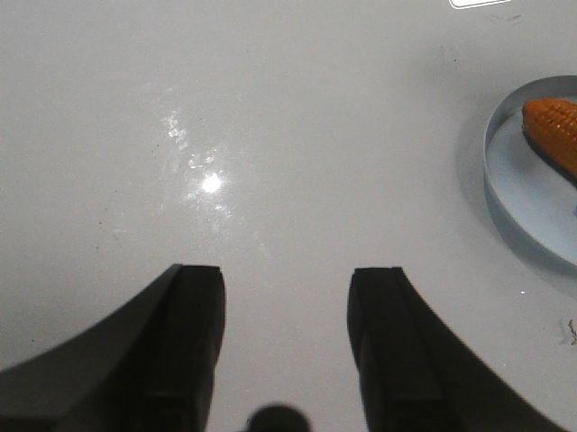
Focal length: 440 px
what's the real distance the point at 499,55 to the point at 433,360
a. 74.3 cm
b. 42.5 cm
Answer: b. 42.5 cm
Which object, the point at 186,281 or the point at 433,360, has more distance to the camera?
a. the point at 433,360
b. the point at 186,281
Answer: b. the point at 186,281
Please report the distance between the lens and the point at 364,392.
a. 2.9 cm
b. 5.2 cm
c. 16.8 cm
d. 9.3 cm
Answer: d. 9.3 cm
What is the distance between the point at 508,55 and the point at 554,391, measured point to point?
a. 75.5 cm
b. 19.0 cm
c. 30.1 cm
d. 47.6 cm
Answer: c. 30.1 cm
